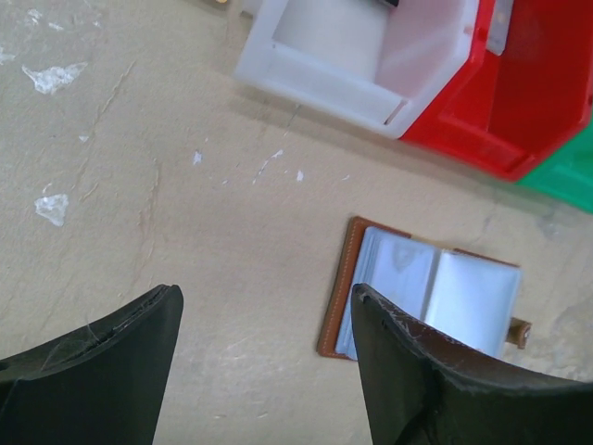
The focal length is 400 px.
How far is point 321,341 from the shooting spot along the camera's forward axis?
11.13 inches

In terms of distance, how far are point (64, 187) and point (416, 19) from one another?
24.2 cm

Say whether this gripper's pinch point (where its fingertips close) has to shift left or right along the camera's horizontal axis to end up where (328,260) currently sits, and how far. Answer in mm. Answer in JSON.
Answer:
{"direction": "right", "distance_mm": 35}

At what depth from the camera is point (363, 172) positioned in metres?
0.298

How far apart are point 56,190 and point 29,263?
42mm

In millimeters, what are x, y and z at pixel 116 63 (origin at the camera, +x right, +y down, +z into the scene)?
(-103, -90, 223)

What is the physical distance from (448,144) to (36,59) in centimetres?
26.0

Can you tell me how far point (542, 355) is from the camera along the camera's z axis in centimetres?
39.8

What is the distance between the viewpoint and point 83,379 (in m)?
0.073

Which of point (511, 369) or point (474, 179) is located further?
point (474, 179)

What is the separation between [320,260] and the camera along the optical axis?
28.5cm

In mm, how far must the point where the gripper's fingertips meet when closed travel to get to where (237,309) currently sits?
119

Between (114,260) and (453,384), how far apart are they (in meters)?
0.209

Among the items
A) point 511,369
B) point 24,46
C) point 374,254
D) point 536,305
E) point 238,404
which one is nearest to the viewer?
point 511,369

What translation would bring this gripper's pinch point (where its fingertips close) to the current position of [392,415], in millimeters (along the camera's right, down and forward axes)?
(35, 19, -54)

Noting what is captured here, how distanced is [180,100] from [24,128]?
0.084 m

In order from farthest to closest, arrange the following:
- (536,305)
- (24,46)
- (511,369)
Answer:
(536,305)
(24,46)
(511,369)

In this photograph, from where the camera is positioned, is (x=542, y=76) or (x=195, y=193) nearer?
(x=195, y=193)

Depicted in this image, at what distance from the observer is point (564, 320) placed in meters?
0.410

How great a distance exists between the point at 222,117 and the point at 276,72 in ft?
0.155

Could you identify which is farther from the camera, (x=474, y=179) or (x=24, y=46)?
(x=474, y=179)

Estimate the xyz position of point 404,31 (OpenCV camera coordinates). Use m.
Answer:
(0.074, -0.131, 0.275)

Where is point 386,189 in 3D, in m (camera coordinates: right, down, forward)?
(0.069, -0.025, 0.307)

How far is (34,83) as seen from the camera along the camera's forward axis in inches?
8.11

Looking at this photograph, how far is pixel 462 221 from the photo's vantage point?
343 millimetres

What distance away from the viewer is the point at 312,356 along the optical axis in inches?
11.24

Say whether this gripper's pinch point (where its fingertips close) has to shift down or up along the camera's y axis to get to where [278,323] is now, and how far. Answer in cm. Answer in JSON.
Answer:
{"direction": "down", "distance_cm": 4.3}
